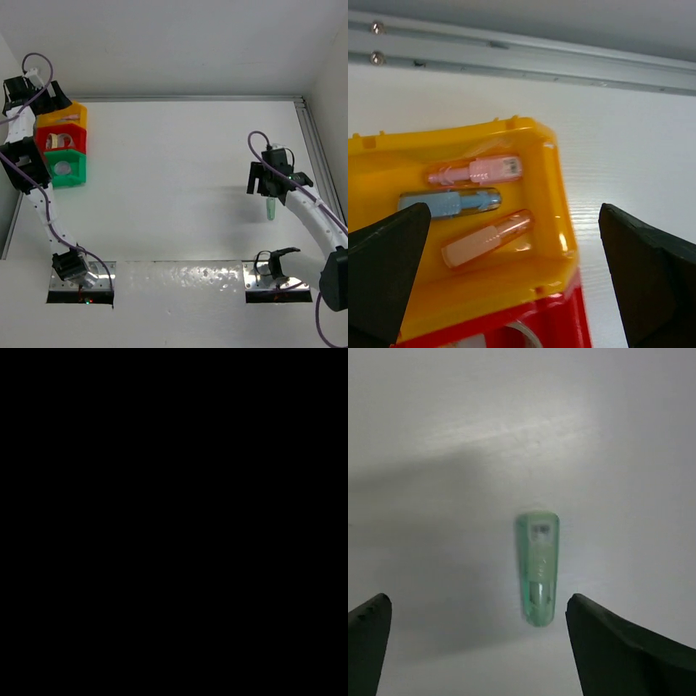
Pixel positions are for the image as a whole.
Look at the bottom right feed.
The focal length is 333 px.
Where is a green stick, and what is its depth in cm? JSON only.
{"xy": [536, 568], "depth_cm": 24.0}
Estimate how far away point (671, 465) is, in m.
0.230
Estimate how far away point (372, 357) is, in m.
0.202
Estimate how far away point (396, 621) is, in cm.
24.5
